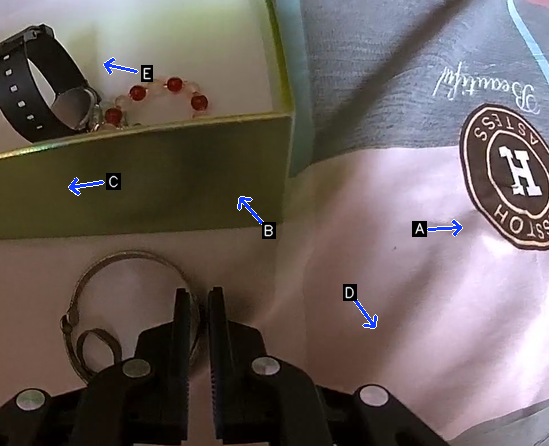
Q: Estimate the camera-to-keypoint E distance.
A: 16.7 cm.
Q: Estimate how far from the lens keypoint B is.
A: 11.0 cm.
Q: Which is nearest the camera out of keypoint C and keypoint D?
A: Keypoint C.
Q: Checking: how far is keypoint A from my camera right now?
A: 14.2 cm.
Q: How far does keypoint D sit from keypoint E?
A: 19.0 cm.
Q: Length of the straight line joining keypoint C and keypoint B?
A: 5.3 cm.
